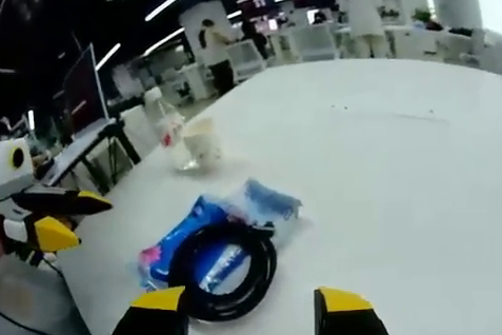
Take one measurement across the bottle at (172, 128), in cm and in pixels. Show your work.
True size ≈ 6.2 cm
Opposite edges: (156, 136), (185, 122)
Size in the image = √((185 − 156)² + (136 − 122)²) = 32 px
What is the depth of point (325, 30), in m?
1.870
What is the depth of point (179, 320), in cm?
8.0
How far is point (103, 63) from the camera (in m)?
3.509
